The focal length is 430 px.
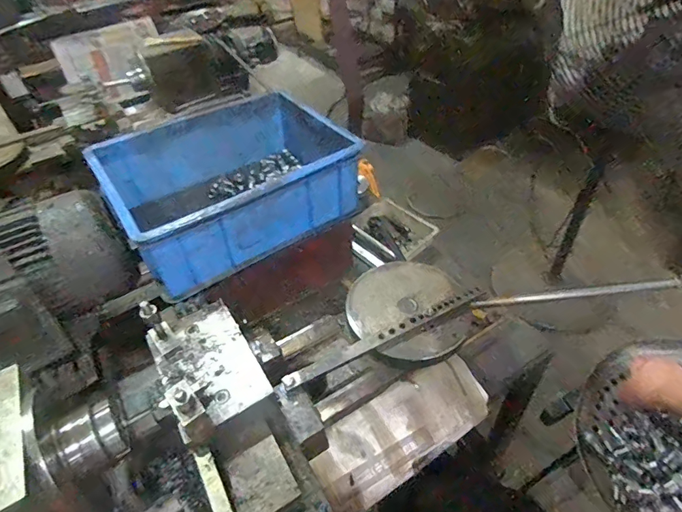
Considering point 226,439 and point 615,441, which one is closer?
point 226,439

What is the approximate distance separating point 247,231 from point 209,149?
318 mm

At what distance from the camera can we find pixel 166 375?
553 mm

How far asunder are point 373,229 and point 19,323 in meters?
0.685

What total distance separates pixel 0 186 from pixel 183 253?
3.083 feet

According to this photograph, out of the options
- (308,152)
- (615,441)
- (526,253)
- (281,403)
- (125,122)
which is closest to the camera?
(281,403)

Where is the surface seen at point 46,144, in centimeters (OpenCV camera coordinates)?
(-82.8, -31.3, 121.0)

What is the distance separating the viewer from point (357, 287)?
69.8 centimetres

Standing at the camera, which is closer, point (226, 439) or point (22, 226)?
point (226, 439)

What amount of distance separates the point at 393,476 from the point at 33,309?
603 millimetres

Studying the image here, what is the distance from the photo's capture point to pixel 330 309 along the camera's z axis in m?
0.878

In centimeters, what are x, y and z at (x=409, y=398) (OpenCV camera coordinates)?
(10.7, 22.2, 67.1)

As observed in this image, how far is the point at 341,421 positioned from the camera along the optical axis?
641 millimetres

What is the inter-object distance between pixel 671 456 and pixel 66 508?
2.405ft

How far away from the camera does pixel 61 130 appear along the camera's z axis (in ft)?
4.013

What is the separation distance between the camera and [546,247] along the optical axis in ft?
6.148

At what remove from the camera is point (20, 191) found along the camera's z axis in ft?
4.037

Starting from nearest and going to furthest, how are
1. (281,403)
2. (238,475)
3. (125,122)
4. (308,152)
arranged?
(238,475) → (281,403) → (308,152) → (125,122)

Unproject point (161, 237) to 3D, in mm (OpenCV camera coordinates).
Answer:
(-253, -26, 605)

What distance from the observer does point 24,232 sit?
2.154ft

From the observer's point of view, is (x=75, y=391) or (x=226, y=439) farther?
(x=75, y=391)

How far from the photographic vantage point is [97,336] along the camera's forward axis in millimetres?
724

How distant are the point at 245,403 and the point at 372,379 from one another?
19.3cm
